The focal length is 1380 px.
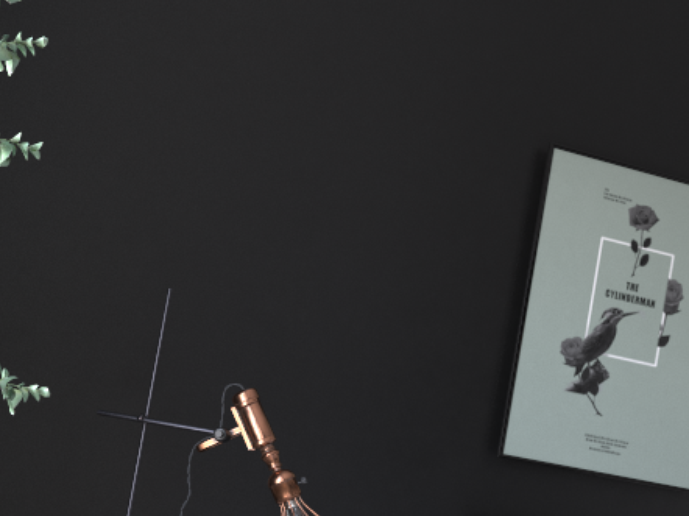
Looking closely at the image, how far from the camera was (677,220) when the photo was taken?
4877mm

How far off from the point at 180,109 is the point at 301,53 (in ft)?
1.47

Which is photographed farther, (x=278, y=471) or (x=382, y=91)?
(x=382, y=91)

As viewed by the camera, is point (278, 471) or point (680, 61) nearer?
point (278, 471)

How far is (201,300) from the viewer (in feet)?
14.2

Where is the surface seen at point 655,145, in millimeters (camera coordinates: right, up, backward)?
(1094, 391, -4927)

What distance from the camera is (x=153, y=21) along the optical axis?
435 cm

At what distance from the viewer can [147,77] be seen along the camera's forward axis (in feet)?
14.2

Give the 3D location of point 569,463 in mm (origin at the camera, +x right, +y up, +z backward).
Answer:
(765, -698, -4656)

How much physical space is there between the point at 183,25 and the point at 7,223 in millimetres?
831

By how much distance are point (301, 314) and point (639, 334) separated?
3.99ft

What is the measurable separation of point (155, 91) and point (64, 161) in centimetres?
36

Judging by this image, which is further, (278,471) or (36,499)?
(36,499)

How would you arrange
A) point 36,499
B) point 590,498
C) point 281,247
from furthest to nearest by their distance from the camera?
point 590,498, point 281,247, point 36,499

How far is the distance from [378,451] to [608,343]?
906 millimetres

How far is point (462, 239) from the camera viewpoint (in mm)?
4643

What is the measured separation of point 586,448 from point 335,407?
90 cm

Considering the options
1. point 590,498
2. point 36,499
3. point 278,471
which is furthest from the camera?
point 590,498

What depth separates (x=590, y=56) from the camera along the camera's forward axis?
487cm

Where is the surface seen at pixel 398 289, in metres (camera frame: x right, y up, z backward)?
(0.18, -0.10, -4.55)

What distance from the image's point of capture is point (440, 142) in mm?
4646

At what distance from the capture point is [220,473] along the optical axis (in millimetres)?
4289

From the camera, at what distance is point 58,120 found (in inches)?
166
